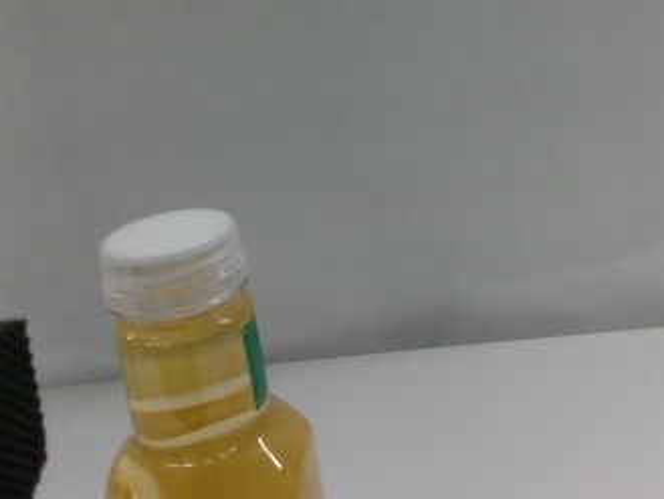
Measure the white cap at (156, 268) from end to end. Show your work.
True span ≈ 3.7 cm
Edges: (103, 279), (242, 251)
Span in the image = √((242 − 103)² + (279 − 251)²) = 142 px
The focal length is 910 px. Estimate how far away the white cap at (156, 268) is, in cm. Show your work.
Distance = focal length × true span / span in the image = 910 × 3.7 / 142 = 23.7 cm
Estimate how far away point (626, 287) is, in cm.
61.1
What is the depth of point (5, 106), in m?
0.561
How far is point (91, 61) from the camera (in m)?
0.554
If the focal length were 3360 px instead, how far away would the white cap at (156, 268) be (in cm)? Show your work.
Distance = focal length × true span / span in the image = 3360 × 3.7 / 142 = 87.5 cm
